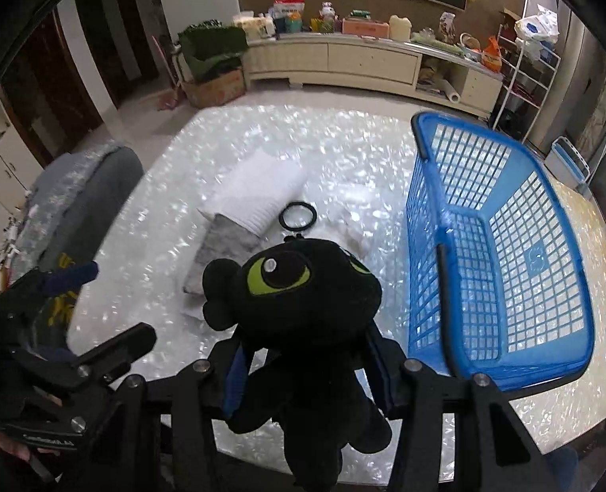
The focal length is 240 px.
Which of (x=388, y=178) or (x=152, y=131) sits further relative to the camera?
(x=152, y=131)

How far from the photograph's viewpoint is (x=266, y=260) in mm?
101

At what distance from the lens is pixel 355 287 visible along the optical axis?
0.317ft

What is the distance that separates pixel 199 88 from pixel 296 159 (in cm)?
128.4

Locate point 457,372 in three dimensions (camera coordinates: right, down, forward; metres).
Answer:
(0.079, 0.064, 0.093)

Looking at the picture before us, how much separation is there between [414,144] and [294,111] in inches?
9.80

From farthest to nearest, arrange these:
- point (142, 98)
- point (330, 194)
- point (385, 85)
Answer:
1. point (142, 98)
2. point (385, 85)
3. point (330, 194)

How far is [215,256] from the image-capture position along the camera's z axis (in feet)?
0.817

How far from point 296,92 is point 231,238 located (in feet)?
4.846

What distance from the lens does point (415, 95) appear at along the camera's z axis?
1224 millimetres

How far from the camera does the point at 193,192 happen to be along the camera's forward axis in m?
0.352

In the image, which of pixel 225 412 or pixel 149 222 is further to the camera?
pixel 149 222

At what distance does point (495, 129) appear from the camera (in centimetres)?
114.6

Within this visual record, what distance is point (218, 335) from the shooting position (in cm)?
24.1

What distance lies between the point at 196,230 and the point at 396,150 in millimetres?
343

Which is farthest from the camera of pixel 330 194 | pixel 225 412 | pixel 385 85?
pixel 385 85

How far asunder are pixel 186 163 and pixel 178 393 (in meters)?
0.424

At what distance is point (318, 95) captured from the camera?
1314mm

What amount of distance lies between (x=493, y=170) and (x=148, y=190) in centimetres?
53.1

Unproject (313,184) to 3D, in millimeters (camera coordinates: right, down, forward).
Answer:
(14, -88, 340)

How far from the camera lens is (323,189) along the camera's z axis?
333mm

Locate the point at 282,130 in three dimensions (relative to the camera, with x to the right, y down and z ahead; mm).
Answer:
(-38, -214, 415)

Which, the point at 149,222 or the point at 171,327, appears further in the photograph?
the point at 149,222
